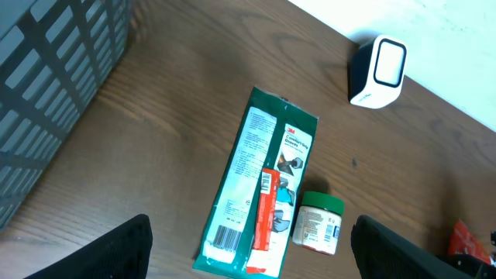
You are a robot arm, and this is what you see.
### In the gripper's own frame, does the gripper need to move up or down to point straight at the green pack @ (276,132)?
down

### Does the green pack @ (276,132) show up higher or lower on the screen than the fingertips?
higher

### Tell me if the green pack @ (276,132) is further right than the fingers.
yes

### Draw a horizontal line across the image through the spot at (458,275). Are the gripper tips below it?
no

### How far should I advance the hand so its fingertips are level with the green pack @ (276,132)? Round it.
0.32 meters

